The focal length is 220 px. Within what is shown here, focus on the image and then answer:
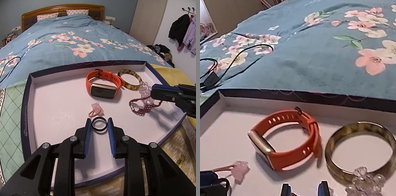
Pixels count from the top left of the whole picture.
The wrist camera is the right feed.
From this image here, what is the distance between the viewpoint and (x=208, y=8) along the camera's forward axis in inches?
85.11

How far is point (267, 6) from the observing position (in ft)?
8.976

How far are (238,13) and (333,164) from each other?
2700 mm

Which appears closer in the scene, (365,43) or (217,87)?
(365,43)

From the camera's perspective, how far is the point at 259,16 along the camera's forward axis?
121.8 cm

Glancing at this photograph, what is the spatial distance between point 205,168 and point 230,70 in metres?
0.555

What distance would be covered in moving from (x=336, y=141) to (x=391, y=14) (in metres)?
0.612

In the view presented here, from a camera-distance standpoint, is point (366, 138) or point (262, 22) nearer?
point (366, 138)

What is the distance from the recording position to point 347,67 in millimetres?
413

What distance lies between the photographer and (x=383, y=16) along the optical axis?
0.614 metres

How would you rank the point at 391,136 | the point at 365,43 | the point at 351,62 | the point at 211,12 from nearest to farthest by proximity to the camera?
the point at 391,136, the point at 351,62, the point at 365,43, the point at 211,12

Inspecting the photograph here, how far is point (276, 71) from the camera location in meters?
0.483

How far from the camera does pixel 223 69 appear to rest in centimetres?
73.8

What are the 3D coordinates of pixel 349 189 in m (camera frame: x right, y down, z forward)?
(0.037, 0.065, 0.145)

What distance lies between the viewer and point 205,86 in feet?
2.236

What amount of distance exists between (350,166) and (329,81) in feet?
0.865

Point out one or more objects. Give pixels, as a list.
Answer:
- black cable (209, 81)
- clear crystal bracelet (362, 190)

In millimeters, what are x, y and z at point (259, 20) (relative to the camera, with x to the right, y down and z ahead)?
(-216, -444, 1169)
